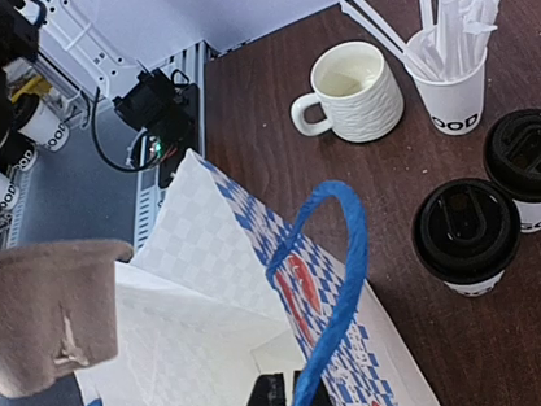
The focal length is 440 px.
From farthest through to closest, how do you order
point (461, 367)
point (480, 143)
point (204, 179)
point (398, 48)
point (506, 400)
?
point (480, 143)
point (398, 48)
point (461, 367)
point (506, 400)
point (204, 179)

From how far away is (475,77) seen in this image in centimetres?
38.8

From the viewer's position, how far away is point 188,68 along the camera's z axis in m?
0.777

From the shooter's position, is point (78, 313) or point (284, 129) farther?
point (284, 129)

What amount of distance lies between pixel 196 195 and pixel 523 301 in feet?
1.067

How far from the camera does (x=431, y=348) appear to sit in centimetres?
39.6

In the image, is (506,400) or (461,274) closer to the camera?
(461,274)

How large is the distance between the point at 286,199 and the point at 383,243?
0.464 feet

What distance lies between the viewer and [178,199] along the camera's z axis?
25.6 cm

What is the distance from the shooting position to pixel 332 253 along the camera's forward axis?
19.18 inches

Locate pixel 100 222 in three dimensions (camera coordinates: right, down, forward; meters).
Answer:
(-0.279, 0.036, 0.691)

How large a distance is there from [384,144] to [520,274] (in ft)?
0.745

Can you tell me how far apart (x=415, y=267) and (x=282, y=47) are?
1.412ft

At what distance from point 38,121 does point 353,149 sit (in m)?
0.633

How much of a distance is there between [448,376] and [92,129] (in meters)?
0.749

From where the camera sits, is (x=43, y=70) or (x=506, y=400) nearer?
(x=506, y=400)

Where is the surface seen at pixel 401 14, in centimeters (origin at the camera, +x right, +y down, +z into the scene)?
(19.9, -28.3, 60.4)

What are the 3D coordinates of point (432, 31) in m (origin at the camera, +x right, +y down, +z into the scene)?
(0.173, -0.180, 0.422)

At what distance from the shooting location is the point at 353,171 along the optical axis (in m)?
0.524

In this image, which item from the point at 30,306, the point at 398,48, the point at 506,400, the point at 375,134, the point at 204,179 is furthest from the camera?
the point at 375,134

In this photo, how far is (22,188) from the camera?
86.2cm

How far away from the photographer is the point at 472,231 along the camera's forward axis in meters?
0.311

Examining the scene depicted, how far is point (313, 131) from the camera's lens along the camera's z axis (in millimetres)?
550
